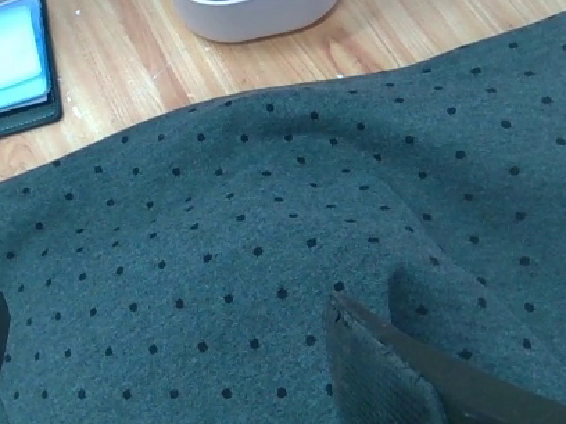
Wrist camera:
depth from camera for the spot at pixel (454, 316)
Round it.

I'd estimate 23 cm.

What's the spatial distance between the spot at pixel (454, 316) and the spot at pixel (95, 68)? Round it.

My estimate is 24 cm.

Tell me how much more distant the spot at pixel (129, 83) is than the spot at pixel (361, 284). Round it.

About 12 cm.

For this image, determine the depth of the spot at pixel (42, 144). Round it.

33 cm, roughly.

